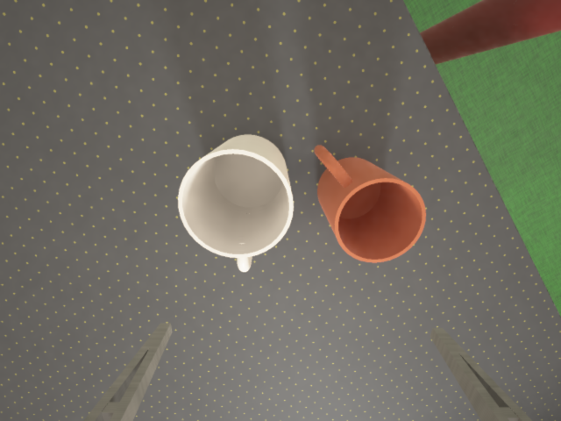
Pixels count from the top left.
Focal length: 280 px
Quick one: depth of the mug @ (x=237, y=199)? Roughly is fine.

roughly 32 cm

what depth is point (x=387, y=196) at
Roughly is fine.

roughly 30 cm

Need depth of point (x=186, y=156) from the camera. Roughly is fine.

roughly 31 cm

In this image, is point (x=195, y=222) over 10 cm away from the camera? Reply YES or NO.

YES

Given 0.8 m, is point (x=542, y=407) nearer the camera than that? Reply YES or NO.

YES

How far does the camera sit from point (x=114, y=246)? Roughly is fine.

roughly 34 cm

